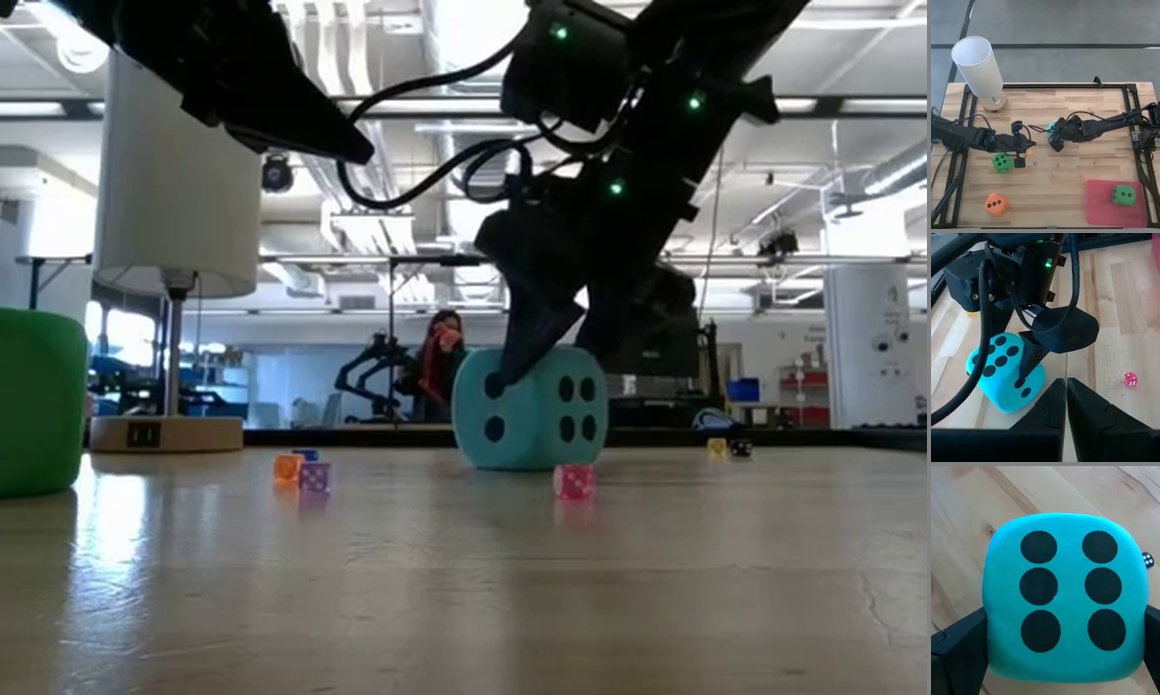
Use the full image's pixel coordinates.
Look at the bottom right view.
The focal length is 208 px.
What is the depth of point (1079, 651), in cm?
8.6
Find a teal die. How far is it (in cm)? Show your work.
Pixel: (1065, 596)
Edge pixels: (1063, 682), (1066, 513)
Size in pixels = √((1066 - 1063)² + (682 - 513)²) = 169 px
True size ≈ 7.7 cm
Depth = focal length · true size / size in pixels = 208 · 7.7 / 169 = 9.5 cm
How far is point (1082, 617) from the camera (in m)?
0.089
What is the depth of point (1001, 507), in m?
0.193
